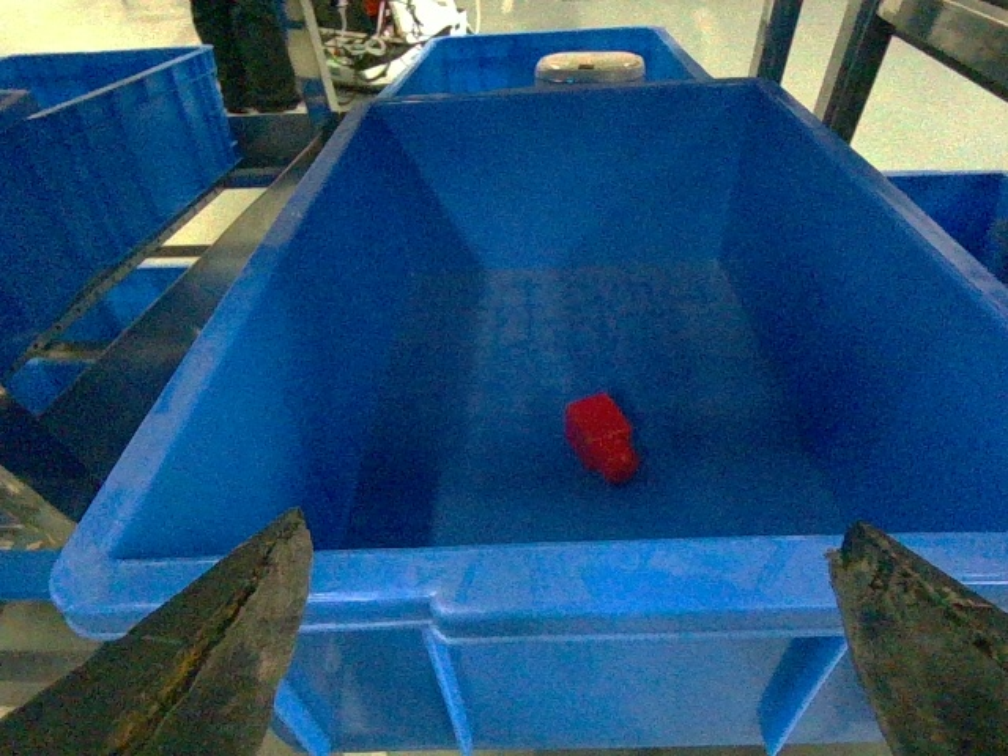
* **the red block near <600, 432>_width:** 4.2 centimetres
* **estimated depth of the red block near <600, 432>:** 41.1 centimetres
